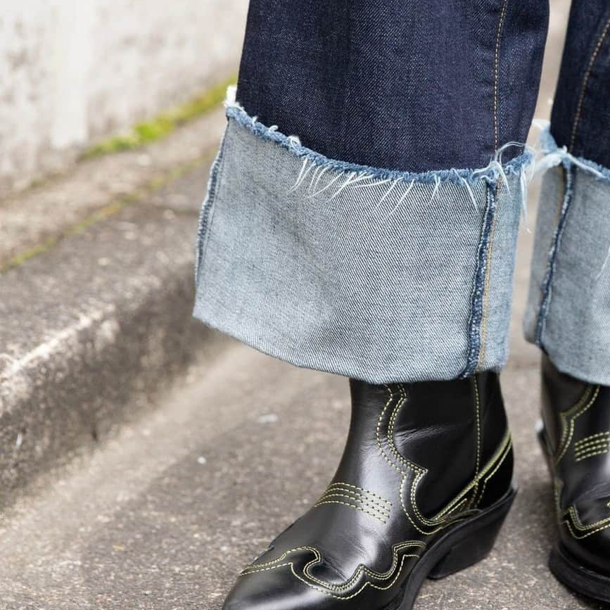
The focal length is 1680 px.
Is the boot heel located at (467,551) less than 0.8 m away from where the picture was taken?
No
Distance of the rolled-up pant cuff located at (356,259) from the lens in m?
Around 1.17 m
Where along the depth axis is the black leather boot located at (377,526), counting from the camera in m?
Around 1.21 m
Give the depth of the surface at (60,263) relative to the camera. I need it in m.
Around 1.56 m
camera to the surface at (43,339) distance pls
I need it in m.
Around 1.41 m
Please determine how far apart the rolled-up pant cuff located at (356,259) and the boot heel located at (467,551) are. I need it in m.
Around 0.27 m
Is the gap between the camera and the surface at (488,320) smaller than 2.2 m?
Yes
What distance is the surface at (105,577) from the camera at in m?
Around 1.29 m
